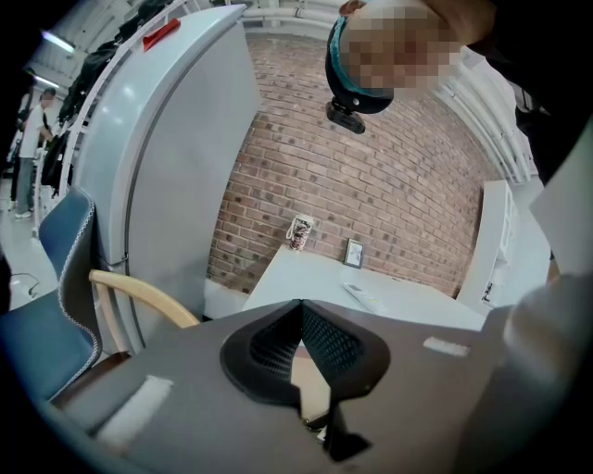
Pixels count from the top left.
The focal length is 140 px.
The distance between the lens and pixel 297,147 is 69 centimeters.
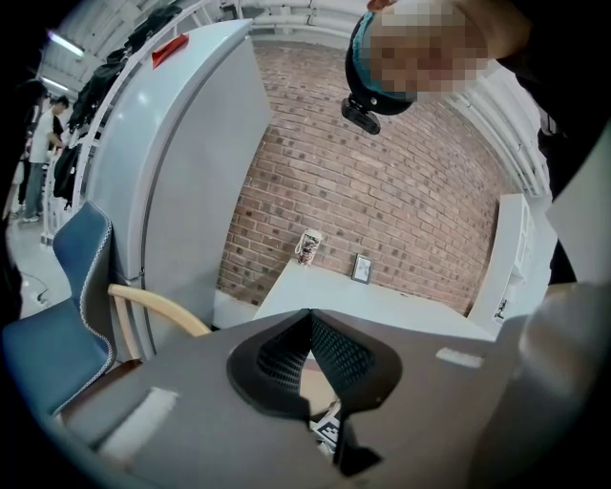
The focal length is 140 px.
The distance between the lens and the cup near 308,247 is 68 centimeters.
